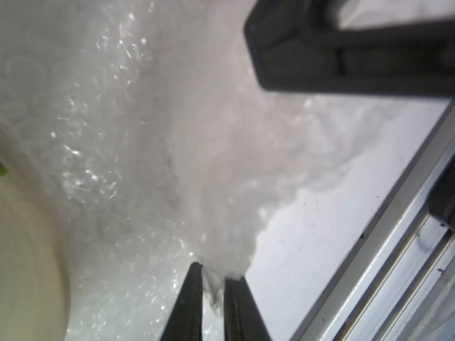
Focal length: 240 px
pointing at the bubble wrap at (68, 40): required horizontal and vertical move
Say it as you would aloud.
left by six centimetres and up by eight centimetres
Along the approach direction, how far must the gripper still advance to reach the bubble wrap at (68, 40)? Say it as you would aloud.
three centimetres
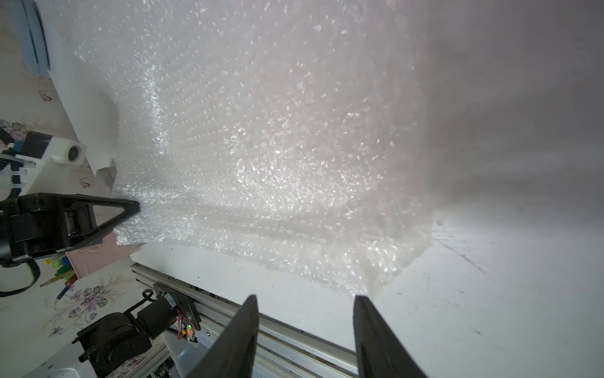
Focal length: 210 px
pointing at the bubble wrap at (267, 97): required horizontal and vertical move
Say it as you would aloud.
left by three centimetres and up by seven centimetres
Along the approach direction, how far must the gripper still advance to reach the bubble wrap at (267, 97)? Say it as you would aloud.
eleven centimetres
